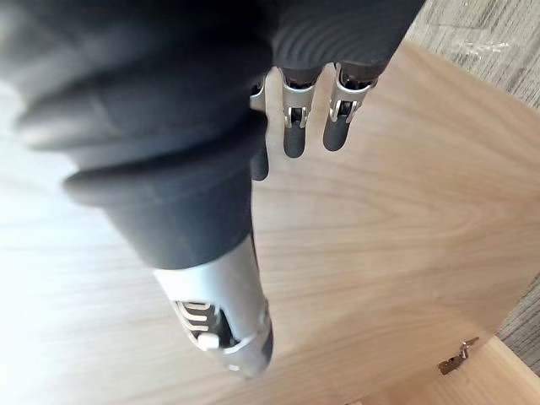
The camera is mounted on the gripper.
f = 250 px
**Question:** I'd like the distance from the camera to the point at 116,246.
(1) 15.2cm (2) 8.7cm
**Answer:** 1

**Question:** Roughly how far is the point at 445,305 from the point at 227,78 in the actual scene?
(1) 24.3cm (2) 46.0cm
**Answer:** 2

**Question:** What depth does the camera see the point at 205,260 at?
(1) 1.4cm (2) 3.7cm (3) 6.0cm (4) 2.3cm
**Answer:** 3

